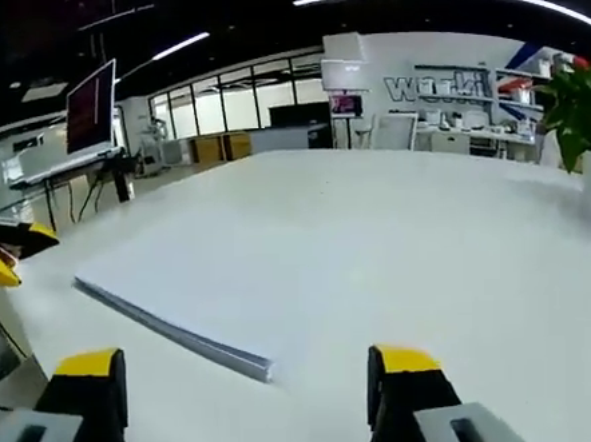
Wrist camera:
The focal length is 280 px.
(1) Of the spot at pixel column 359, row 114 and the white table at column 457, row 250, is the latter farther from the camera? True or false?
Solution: False
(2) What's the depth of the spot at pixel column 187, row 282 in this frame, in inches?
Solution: 10.2
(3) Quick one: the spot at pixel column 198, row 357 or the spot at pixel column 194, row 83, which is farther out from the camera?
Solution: spot at pixel column 194, row 83
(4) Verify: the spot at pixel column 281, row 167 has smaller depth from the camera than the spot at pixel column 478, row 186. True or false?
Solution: False
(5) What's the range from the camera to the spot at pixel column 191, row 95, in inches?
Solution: 205.2
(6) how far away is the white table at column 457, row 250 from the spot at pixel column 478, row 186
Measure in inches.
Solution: 14.2
